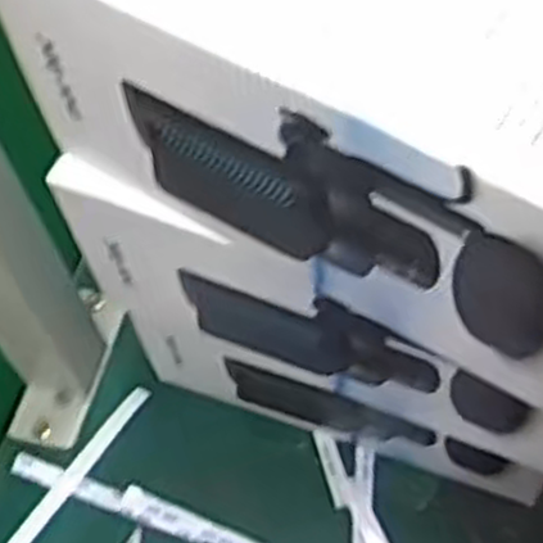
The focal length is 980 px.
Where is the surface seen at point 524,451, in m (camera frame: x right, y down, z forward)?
(0.112, 0.079, 0.425)

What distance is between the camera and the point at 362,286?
13.22 inches

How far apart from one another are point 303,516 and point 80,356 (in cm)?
15.7

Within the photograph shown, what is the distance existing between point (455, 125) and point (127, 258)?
0.723ft

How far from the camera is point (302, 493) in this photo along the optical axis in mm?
564

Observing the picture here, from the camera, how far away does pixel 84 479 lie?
1.895ft

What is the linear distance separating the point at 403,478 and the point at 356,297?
244mm

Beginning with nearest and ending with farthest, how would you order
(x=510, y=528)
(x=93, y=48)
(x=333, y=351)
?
1. (x=93, y=48)
2. (x=333, y=351)
3. (x=510, y=528)

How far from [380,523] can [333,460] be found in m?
0.046

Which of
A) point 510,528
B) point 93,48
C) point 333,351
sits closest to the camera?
point 93,48

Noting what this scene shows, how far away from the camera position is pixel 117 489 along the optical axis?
572 mm

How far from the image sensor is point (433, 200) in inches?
10.41

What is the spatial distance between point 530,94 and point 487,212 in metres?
0.034

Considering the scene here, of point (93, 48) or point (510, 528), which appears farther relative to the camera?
point (510, 528)

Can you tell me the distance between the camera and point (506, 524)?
0.547 metres

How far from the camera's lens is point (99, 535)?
560 mm

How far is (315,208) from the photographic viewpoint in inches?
12.15

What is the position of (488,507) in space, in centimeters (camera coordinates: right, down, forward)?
(12.3, 13.4, 55.1)

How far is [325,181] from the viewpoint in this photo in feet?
0.960

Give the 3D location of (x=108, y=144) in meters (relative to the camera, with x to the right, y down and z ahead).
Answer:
(-0.060, -0.048, 0.370)

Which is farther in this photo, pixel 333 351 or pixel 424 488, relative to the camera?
pixel 424 488

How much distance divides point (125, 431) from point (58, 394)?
0.046 metres

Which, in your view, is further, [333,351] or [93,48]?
[333,351]
